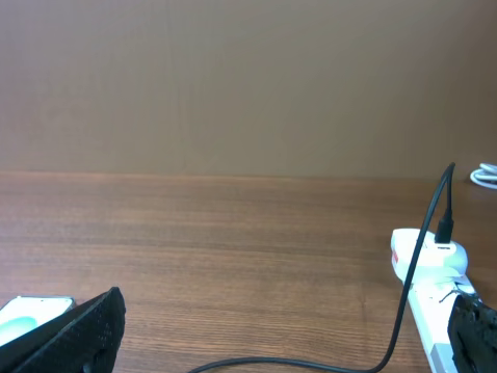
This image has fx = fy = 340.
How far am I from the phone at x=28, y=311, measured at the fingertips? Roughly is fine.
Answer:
14 inches
